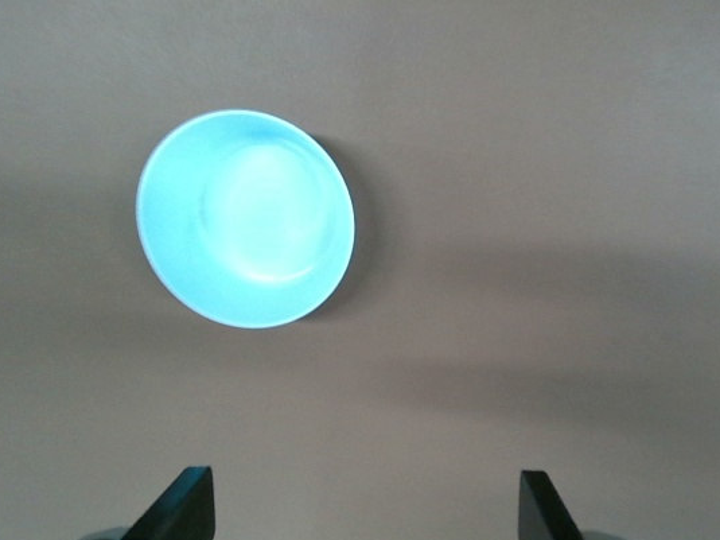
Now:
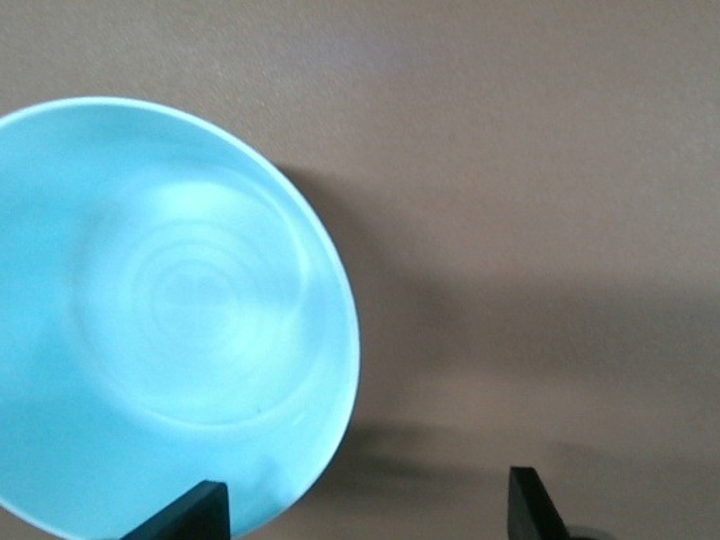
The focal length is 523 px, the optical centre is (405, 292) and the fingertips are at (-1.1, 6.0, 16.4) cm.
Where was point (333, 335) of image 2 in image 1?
[339, 234]
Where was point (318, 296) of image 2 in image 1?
[332, 214]
